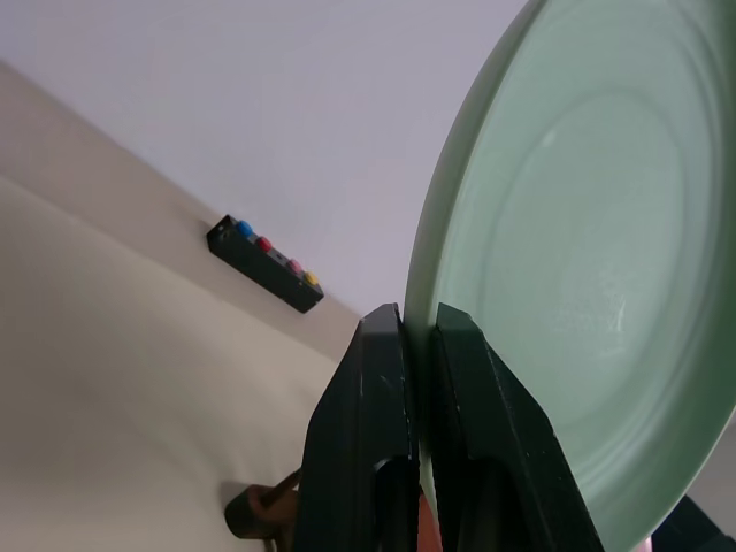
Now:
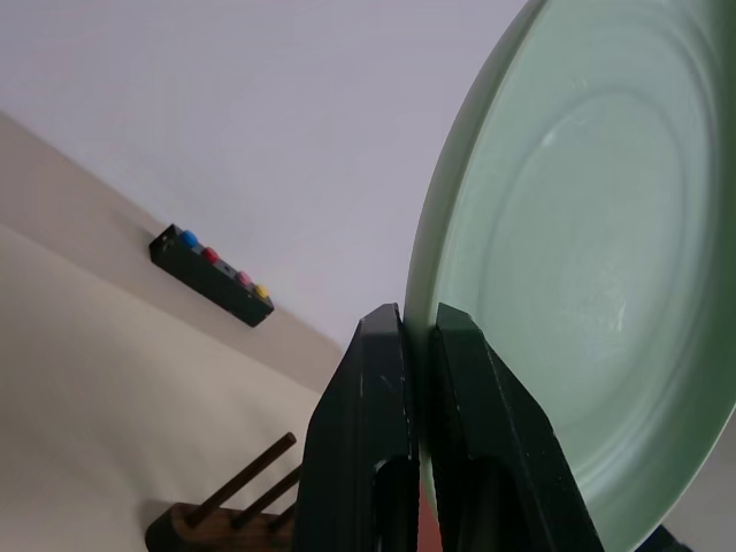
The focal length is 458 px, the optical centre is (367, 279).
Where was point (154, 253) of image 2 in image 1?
[212, 243]
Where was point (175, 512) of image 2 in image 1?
[251, 493]
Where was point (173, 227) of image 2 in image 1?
[228, 217]
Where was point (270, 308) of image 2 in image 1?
[320, 295]
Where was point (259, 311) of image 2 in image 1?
[309, 297]
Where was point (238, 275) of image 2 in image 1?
[289, 263]
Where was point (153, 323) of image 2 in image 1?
[216, 312]
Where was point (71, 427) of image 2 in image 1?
[155, 412]
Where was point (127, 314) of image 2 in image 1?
[192, 304]
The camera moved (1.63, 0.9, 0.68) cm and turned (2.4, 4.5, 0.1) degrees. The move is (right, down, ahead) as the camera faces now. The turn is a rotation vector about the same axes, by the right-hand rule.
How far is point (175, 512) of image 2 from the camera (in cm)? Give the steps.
In image 1: (251, 493)
Lens distortion: small
Corrected for the turn = (251, 493) rotated by (-2.4, -4.5, -0.1) degrees = (209, 523)
Parallax in x = 209 - 175 = 34 px
Pixels from centre = 209 - 367 = -158 px
Depth = (focal length * move right - pixels from centre * move ahead) / parallax = (458 * 1.63 - (-158) * 0.68) / 34 = (746.54 - (-107.44)) / 34 = 853.98 / 34 = 25.1 cm
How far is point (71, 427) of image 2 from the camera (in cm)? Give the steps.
In image 1: (155, 412)
Lens distortion: small
Corrected for the turn = (155, 412) rotated by (-2.4, -4.5, -0.1) degrees = (107, 440)
Parallax in x = 107 - 71 = 36 px
Pixels from centre = 107 - 367 = -260 px
Depth = (focal length * move right - pixels from centre * move ahead) / parallax = (458 * 1.63 - (-260) * 0.68) / 36 = (746.54 - (-176.8)) / 36 = 923.34 / 36 = 25.6 cm
